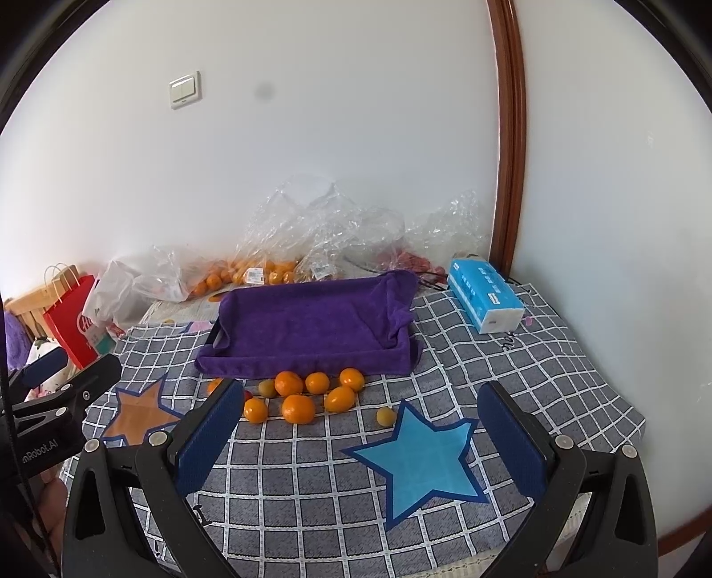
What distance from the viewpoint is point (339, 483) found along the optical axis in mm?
252

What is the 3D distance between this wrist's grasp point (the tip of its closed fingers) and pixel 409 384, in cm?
25.8

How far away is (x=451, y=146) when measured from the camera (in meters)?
0.563

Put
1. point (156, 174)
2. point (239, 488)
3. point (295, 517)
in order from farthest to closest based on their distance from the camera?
point (156, 174) → point (239, 488) → point (295, 517)

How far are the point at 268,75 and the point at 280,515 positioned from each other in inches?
30.60

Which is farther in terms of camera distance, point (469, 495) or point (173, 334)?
point (173, 334)

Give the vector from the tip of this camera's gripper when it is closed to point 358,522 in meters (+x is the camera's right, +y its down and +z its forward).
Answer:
(-0.004, 0.190, 0.087)

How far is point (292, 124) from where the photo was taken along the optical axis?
508mm

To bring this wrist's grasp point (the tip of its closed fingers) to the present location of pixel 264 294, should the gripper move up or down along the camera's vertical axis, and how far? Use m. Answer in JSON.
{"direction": "up", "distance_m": 0.054}

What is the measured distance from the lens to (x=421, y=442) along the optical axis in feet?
0.952

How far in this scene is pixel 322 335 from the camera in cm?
45.5

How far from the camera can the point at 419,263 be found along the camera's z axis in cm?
59.0

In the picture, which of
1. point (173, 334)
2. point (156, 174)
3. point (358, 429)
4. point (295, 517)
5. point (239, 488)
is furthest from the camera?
point (156, 174)

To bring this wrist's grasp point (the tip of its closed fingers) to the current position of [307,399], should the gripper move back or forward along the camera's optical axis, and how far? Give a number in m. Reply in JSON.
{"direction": "forward", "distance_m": 0.192}

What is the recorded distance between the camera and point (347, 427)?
31.6 cm

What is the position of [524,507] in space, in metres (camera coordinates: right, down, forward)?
(0.180, 0.225, 0.197)

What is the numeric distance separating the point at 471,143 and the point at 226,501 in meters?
0.827

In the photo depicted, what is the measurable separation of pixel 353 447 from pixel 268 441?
4.23 inches

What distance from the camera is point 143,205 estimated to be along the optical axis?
54.6 cm

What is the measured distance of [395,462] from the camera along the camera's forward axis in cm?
27.0

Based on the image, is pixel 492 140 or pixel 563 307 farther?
pixel 492 140

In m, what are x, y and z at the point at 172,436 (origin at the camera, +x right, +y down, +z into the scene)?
(-0.060, 0.042, 0.064)

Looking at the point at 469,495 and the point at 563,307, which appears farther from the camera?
the point at 563,307

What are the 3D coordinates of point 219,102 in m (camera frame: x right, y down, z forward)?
(-0.329, -0.467, 0.446)

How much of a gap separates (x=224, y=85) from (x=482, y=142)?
643 millimetres

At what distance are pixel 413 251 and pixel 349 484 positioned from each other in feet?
1.652

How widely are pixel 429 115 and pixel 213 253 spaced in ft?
2.129
